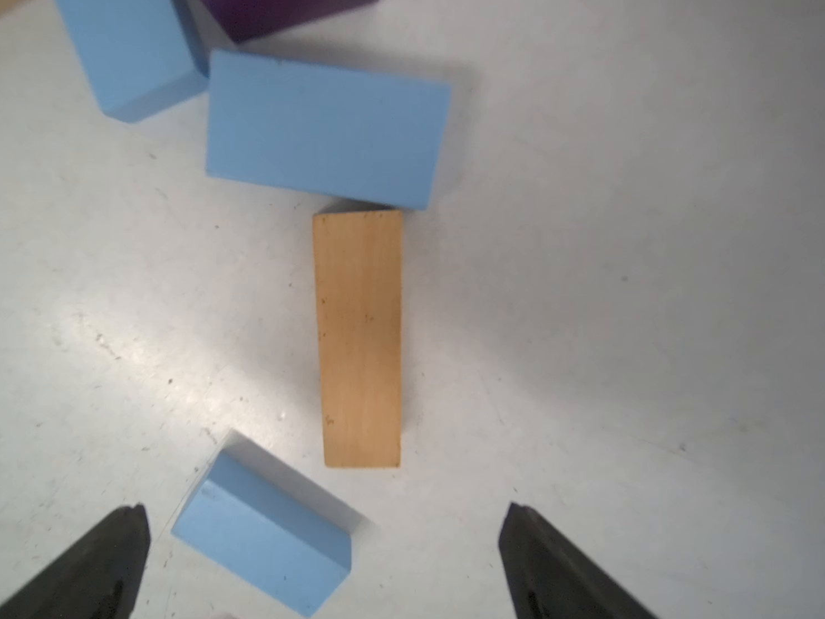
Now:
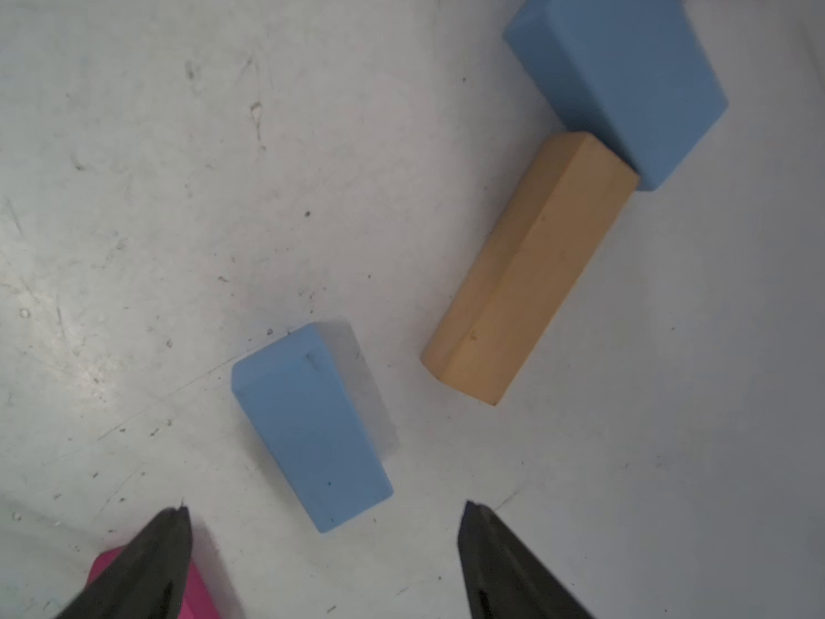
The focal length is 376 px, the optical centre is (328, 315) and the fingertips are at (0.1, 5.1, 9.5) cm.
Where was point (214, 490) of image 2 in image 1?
[229, 592]
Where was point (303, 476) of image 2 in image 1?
[262, 577]
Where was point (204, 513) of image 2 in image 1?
[232, 612]
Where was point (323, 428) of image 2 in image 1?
[252, 537]
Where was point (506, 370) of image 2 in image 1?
[386, 433]
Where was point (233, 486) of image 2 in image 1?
[241, 587]
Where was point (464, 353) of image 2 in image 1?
[331, 436]
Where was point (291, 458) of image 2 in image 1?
[243, 567]
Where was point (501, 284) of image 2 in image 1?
[326, 367]
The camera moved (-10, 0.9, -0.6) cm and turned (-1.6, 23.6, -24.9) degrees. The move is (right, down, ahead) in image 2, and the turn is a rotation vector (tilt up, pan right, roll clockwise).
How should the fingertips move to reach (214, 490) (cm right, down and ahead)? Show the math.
In image 1: (229, 592)
Lens distortion: small
With the camera's turn undone = (229, 592) rotated by (1.6, -23.6, 24.9) degrees = (-114, 535)
Shift in x = -114 - 214 = -328 px
Pixels from centre = -114 - 328 = -442 px
Depth = (focal length × move right - pixels from centre × move ahead) / shift = (376 × (-10) - (-442) × (-0.6)) / (-328) = (-3760 - 265.2) / (-328) = -4025.2 / (-328) = 12.3 cm
Right of the camera ≈ -3.7 cm
Down from the camera ≈ 5.4 cm
Offset = (right, down, depth) - fingertips = (-3.7, 5.4, 12.3) - (0.1, 5.1, 9.5) = (-3.8, 0.3, 2.8) cm
Between the fingers? no
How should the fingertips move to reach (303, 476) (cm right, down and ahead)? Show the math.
In image 1: (262, 577)
Lens distortion: small
With the camera's turn undone = (262, 577) rotated by (1.6, -23.6, 24.9) degrees = (-53, 524)
Shift in x = -53 - 303 = -356 px
Pixels from centre = -53 - 328 = -381 px
Depth = (focal length × move right - pixels from centre × move ahead) / shift = (376 × (-10) - (-381) × (-0.6)) / (-356) = (-3760 - 228.6) / (-356) = -3988.6 / (-356) = 11.2 cm
Right of the camera ≈ -0.7 cm
Down from the camera ≈ 4.5 cm
Offset = (right, down, depth) - fingertips = (-0.7, 4.5, 11.2) - (0.1, 5.1, 9.5) = (-0.8, -0.6, 1.7) cm
Between the fingers? no
